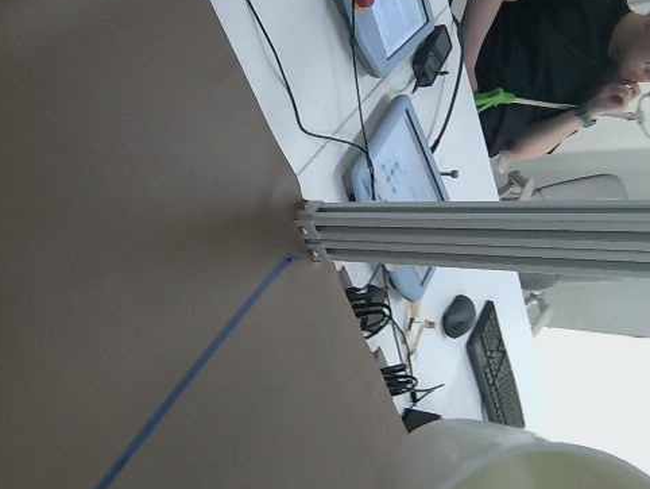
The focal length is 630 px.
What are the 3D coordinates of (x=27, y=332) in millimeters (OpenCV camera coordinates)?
(-209, 62, 445)

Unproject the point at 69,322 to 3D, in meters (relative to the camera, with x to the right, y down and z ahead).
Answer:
(-0.190, 0.058, 0.470)

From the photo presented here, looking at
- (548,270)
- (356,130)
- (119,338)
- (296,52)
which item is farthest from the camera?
(356,130)

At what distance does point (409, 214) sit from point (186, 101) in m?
0.226

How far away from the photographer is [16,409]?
0.440m

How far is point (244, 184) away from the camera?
0.612 m

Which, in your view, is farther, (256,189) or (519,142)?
(519,142)

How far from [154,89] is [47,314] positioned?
0.199m

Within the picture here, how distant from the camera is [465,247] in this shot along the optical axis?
0.575 m

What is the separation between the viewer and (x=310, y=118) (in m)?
0.861

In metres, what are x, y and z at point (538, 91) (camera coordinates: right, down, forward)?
(0.561, -0.402, 1.634)

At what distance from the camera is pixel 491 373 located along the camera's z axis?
4.578ft

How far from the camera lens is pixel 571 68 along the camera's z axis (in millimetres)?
1618

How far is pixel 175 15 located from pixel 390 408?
572 millimetres

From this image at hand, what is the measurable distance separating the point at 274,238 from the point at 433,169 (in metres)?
0.511

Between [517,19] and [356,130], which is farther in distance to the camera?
[517,19]

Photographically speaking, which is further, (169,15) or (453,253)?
(453,253)

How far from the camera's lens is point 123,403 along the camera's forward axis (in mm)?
511

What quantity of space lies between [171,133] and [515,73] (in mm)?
1264

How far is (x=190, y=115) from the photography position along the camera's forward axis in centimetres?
55.5

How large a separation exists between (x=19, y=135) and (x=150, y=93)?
0.388ft

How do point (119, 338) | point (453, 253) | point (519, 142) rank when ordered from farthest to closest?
point (519, 142) → point (453, 253) → point (119, 338)

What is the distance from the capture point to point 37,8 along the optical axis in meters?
0.442
